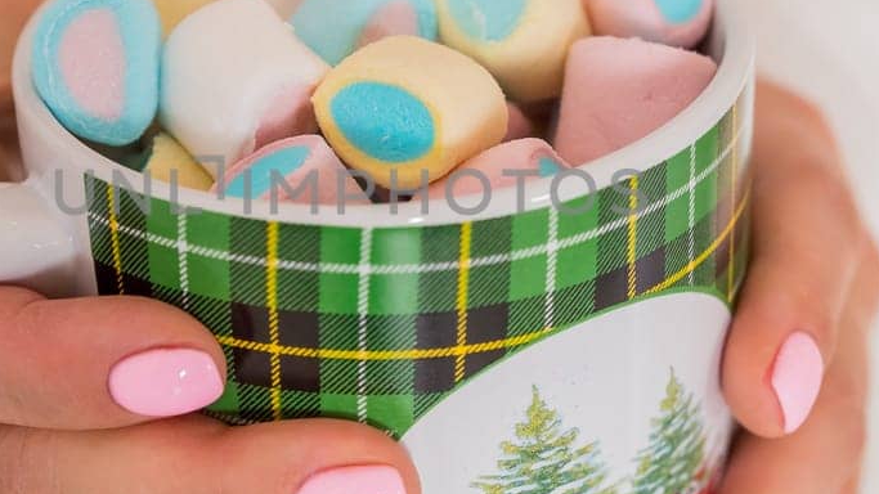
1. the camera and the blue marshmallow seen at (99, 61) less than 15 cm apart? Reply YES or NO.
NO
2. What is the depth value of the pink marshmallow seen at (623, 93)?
28.9 cm
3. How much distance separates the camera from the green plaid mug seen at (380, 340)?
27.2 cm
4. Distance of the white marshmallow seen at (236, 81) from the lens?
28.4 cm
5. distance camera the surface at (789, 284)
30.9 cm
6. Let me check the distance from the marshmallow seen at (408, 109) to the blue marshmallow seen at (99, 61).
3.9 cm
